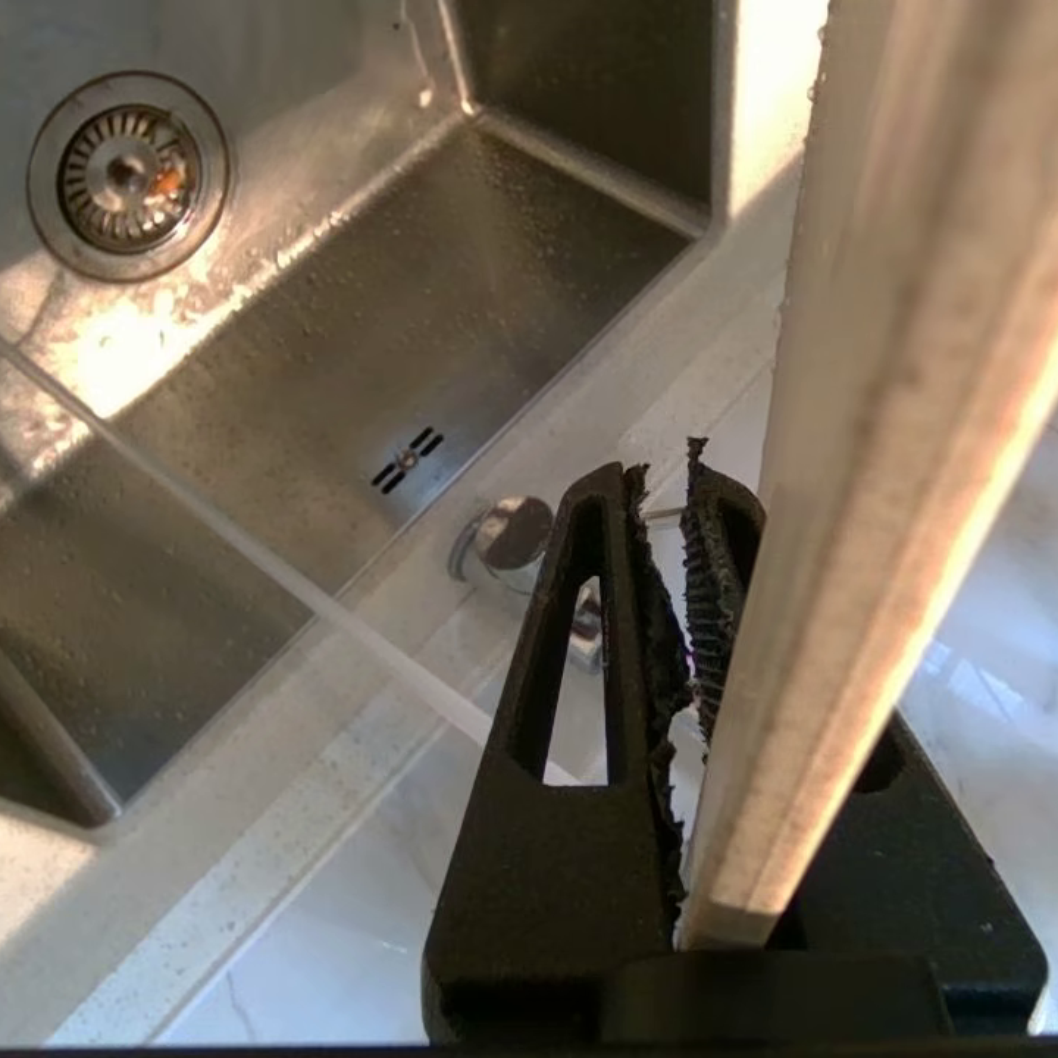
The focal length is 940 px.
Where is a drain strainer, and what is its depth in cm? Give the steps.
Location: (131, 178)
Endpoints: (128, 74), (128, 281)
Size in pixels = 281 - 74 = 207 px
Real size ~ 11.2 cm
Depth = focal length * real size / size in pixels = 940 * 11.2 / 207 = 50.9 cm
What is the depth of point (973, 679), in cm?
57.1
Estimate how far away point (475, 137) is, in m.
0.667
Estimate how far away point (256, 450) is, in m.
0.568
